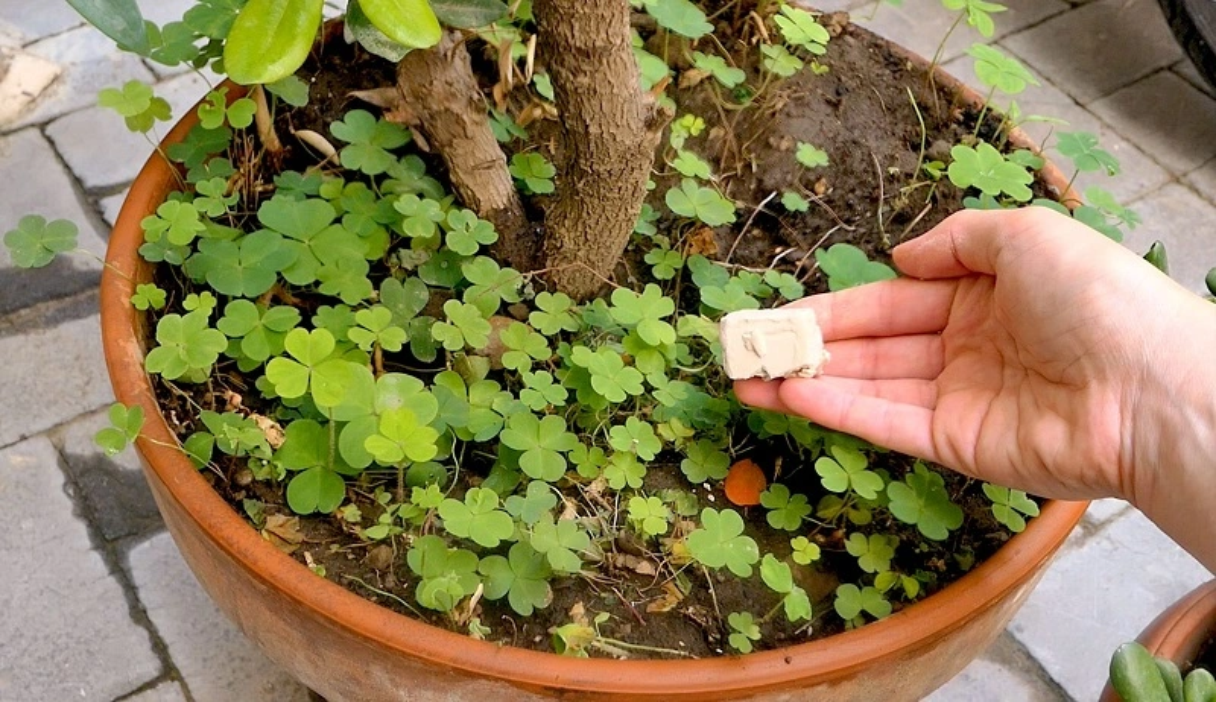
**Check whether the small green sprout seen at [724, 543] measures more than 0.07 m from side to side.**
Nope.

**Tell me the distance from the viewpoint to the small green sprout seen at [724, 543].**
~0.714 m.

